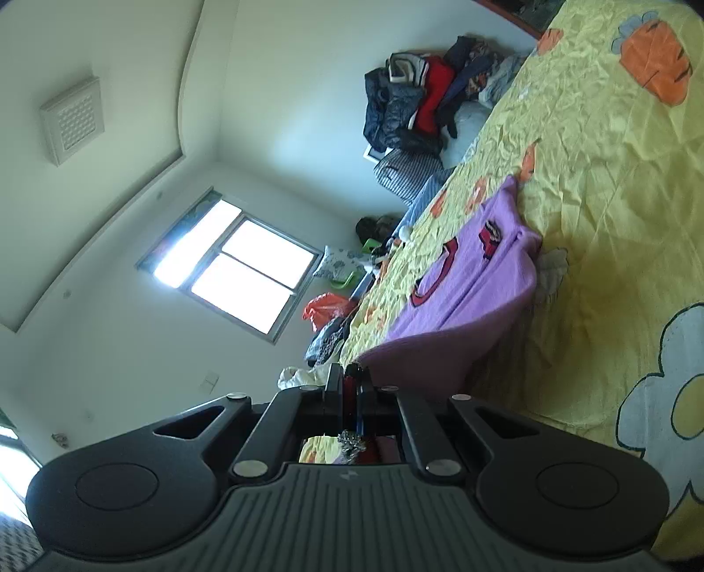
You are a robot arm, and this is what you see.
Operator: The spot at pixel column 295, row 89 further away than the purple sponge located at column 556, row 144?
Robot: not in frame
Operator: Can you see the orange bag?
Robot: yes
